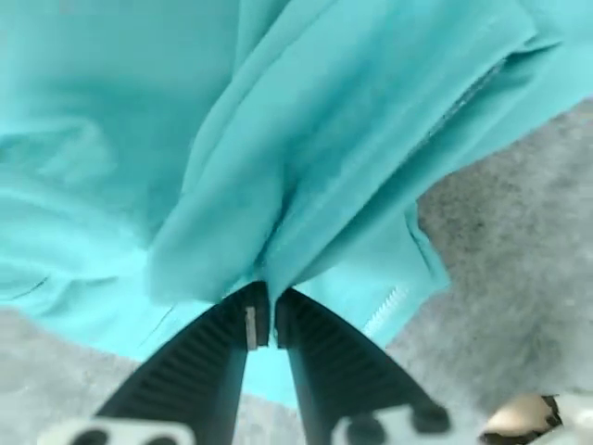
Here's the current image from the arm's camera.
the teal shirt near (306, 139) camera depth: 13.3 cm
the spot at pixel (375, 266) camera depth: 15.6 cm
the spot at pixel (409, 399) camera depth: 8.3 cm
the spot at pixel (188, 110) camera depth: 14.6 cm
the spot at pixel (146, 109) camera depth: 14.2 cm
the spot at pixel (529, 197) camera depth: 17.0 cm
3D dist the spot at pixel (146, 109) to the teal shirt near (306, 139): 5.5 cm
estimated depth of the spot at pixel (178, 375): 9.1 cm
